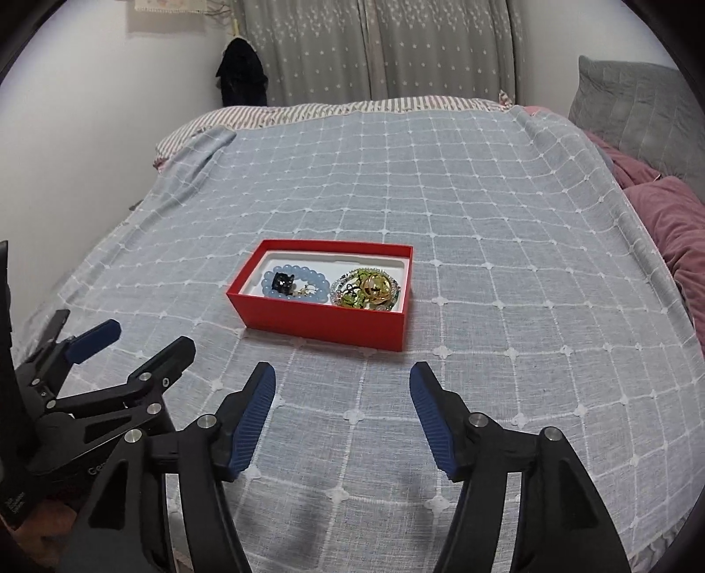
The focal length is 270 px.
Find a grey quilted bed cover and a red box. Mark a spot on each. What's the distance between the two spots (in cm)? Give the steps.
Grey quilted bed cover: pixel (549, 313), depth ≈ 24.9 cm
Red box: pixel (358, 327), depth ≈ 24.2 cm
Gap across the image ≈ 22.7 cm
Depth gap = 24.9 − 24.2 = 0.7 cm
Total distance = √(gap across the image² + depth gap²) = √(22.7² + 0.7²) = 22.7 cm
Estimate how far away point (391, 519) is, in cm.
14.0
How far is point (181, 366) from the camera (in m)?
0.14
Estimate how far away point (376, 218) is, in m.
0.44
